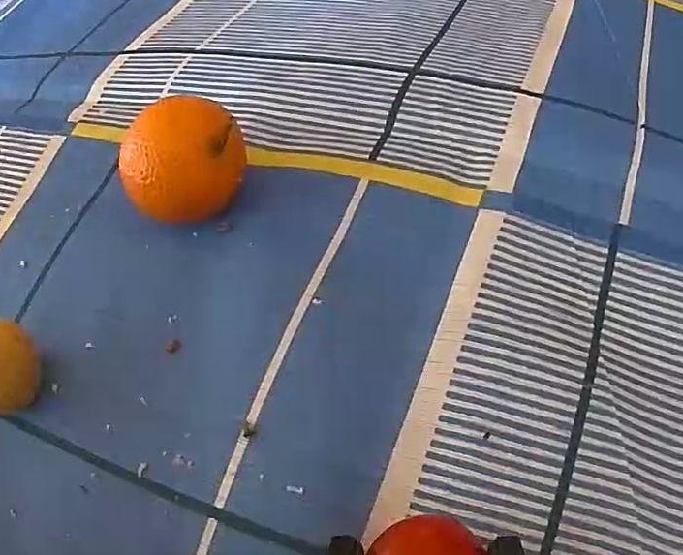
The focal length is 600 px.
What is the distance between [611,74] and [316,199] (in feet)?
0.391

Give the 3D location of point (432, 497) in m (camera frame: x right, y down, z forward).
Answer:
(0.020, 0.050, 0.127)

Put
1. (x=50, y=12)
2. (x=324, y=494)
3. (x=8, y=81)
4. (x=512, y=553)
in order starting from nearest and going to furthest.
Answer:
(x=512, y=553)
(x=324, y=494)
(x=8, y=81)
(x=50, y=12)

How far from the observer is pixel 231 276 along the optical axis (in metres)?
0.171

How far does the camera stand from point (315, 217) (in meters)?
0.177

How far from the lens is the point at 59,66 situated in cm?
25.4

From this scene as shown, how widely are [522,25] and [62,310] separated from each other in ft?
0.647

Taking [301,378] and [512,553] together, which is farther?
[301,378]

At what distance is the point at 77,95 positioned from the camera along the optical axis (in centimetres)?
23.6

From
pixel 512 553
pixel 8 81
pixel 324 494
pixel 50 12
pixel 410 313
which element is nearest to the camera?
pixel 512 553

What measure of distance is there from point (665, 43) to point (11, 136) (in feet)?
0.908

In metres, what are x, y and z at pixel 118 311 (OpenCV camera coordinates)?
(-0.067, 0.008, 0.171)

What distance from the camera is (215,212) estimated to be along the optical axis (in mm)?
179

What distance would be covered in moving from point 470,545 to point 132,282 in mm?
126

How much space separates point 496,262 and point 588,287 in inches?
1.03

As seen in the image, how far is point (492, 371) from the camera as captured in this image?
142mm

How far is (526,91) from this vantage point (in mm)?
194

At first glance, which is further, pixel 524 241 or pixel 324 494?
pixel 524 241

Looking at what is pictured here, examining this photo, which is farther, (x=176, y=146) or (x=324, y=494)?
(x=176, y=146)

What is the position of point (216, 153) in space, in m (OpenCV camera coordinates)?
(-0.036, -0.036, 0.168)

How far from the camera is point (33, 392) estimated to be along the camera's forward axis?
15.4 centimetres

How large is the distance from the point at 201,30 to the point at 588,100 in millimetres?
165

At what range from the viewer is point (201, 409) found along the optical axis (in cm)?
14.9
